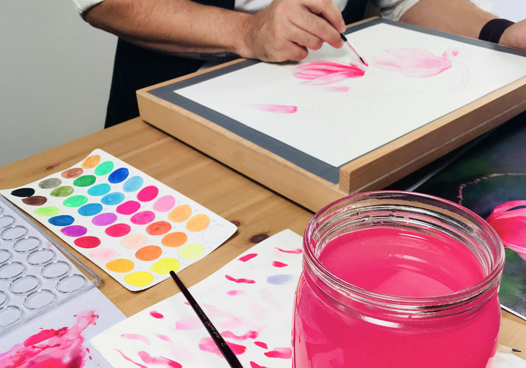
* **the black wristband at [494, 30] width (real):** 0.9 in.
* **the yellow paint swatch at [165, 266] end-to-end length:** 0.9 in.
